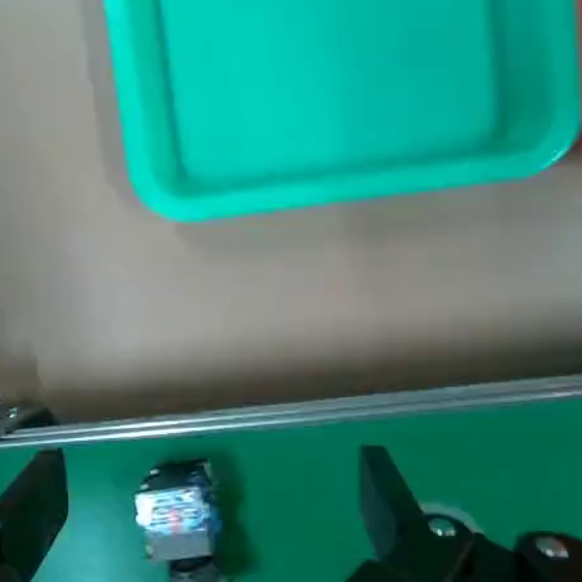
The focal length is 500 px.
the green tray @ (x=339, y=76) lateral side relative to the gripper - right
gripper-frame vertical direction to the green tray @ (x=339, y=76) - up
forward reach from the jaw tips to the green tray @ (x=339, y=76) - 18.1 cm
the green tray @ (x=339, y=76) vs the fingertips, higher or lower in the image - higher
